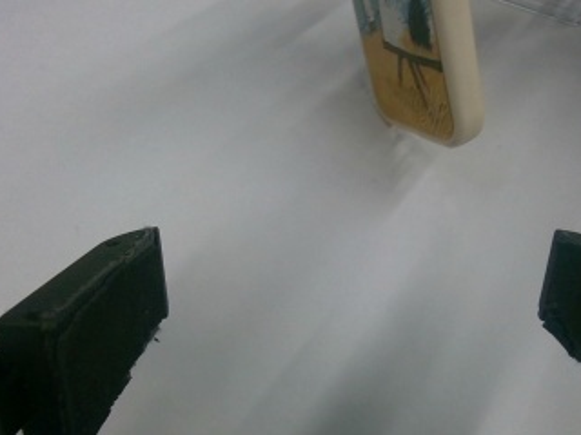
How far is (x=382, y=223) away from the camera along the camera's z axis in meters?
0.177

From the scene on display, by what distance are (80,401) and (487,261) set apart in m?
0.156

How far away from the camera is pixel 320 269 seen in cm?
16.7

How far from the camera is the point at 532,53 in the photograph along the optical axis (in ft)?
0.795

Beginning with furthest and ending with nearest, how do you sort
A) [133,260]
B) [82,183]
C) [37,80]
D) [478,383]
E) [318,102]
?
[37,80] → [318,102] → [82,183] → [478,383] → [133,260]

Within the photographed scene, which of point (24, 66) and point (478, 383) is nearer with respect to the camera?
point (478, 383)

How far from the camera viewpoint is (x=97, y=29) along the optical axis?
274mm

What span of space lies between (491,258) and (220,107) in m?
0.161

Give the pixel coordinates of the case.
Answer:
(427, 73)

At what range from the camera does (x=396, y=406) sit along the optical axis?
13.6cm

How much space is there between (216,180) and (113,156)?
5.7 centimetres

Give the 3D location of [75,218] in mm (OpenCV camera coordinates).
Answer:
(-99, 0, 188)

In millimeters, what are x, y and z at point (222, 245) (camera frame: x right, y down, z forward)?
(-29, 12, 175)

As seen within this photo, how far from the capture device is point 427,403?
0.444 feet

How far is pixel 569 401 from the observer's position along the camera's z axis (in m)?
0.132

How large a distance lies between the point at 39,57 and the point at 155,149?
0.121m

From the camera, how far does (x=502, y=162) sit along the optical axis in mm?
194

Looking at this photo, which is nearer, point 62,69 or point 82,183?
point 82,183
